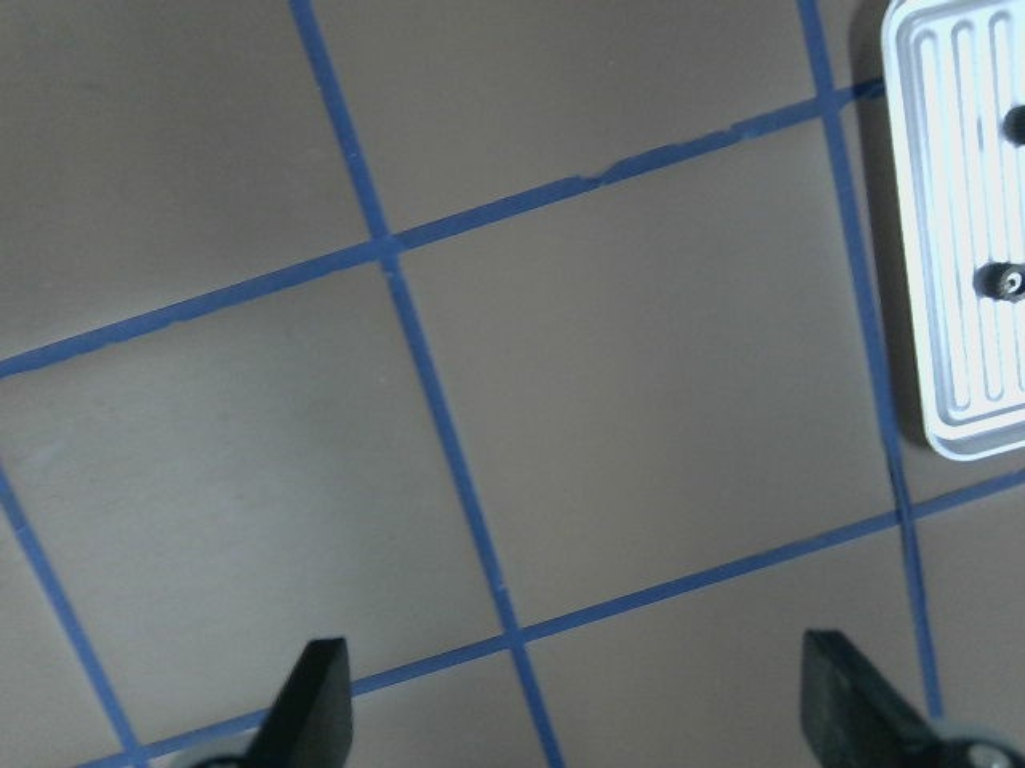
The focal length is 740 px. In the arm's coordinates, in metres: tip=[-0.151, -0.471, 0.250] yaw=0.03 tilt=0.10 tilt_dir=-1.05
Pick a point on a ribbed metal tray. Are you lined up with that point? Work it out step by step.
Ribbed metal tray: pixel (952, 52)
Going straight down, the gripper lands at: (517, 407)
Error right in the picture ≈ 0.229 m
Error up in the picture ≈ 0.183 m
Picture right, in the arm's axes = (cos(yaw), sin(yaw)) = (cos(0.03), sin(0.03)) = (1.000, 0.030)
Picture up, in the arm's axes = (-sin(yaw), cos(yaw)) = (-0.030, 1.000)
Move = error right * picture right + error up * picture up = 0.229 * (1.000, 0.030) + 0.183 * (-0.030, 1.000) = (0.224, 0.190) m
Target = tip + move = (-0.151, -0.471) + (0.224, 0.190) = (0.073, -0.281) m
Distance to move = sqrt(0.224^2 + 0.190^2) = 0.294 m
Lined up (within 0.02 m)? 0.294 >= 0.02, so no
